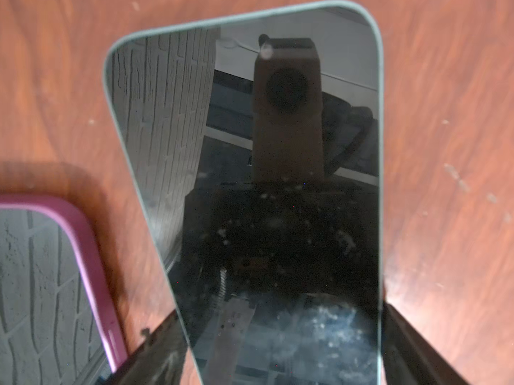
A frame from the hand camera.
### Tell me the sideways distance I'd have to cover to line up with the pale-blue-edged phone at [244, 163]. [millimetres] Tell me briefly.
Something like 13 millimeters to the left.

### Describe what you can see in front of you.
A dark, glossy, phone-like object with a pale blue edge lies over a reddish-brown wooden surface, with its lower end between dark gripper fingers. Part of a similar object with a pinkish-purple edge shows at the left. The glossy face of the central object reflects its surroundings.

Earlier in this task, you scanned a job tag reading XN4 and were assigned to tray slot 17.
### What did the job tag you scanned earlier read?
It read XN4.

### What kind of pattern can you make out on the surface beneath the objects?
It has a streaky wood-grain pattern.

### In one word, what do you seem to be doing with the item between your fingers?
Grasping

